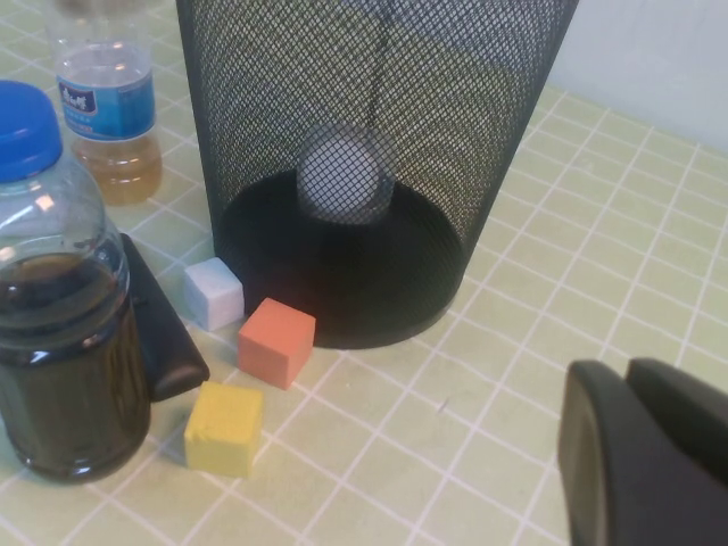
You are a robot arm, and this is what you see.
Prompt: How far away does the spot at (356,63) sit from the point where this was shot in millimeters?
Response: 335 millimetres

Prompt: How far away does the white cube seen at (214,292) sit from the point where this was shot in millimeters?
Response: 448 millimetres

Prompt: How far away does the spot at (94,519) sit from the point where this was shot in millimeters?
Response: 370 millimetres

